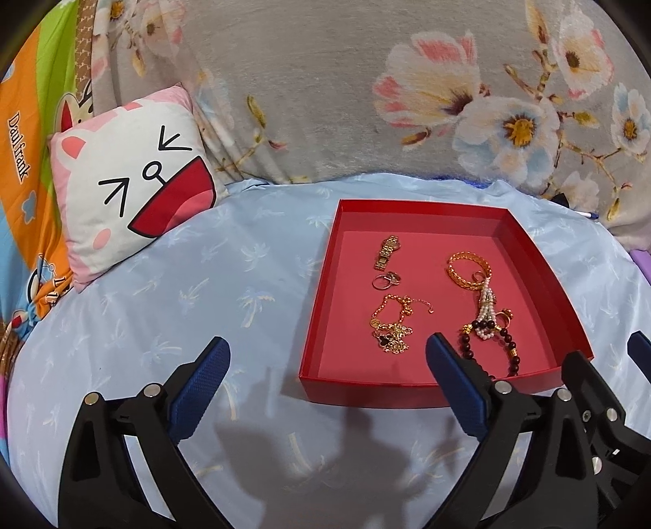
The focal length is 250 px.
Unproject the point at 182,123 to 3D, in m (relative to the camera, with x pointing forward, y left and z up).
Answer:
(0.383, 0.286, 0.281)

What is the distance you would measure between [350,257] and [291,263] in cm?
7.1

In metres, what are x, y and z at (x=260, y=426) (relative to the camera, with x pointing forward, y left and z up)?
(0.153, 0.048, -0.120)

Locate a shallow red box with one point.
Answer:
(358,389)

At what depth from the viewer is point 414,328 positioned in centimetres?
21.5

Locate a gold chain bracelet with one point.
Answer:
(393, 326)

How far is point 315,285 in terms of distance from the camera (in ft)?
0.880

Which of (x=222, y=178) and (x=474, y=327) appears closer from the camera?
(x=474, y=327)

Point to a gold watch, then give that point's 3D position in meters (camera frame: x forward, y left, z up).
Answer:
(387, 250), at (0.294, -0.074, 0.016)

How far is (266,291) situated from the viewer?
268 mm

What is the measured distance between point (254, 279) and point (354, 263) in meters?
0.119

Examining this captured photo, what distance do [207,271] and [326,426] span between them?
241 millimetres

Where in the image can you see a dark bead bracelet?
(491, 325)

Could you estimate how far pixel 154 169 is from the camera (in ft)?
1.102

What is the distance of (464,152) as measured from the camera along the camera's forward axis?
36.4cm

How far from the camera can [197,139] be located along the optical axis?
0.418 m

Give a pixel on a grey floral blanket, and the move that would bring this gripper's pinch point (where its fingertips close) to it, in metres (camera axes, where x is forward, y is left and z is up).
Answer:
(326, 102), offset (0.230, -0.001, 0.308)

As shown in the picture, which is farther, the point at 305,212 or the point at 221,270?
the point at 305,212

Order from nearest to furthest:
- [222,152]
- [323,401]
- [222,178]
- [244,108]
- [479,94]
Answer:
[323,401], [479,94], [244,108], [222,152], [222,178]

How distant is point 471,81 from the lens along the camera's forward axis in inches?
10.29

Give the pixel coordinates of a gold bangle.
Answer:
[468,271]

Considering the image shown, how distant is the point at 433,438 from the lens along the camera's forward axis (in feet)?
0.441

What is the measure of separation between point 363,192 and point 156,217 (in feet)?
1.178
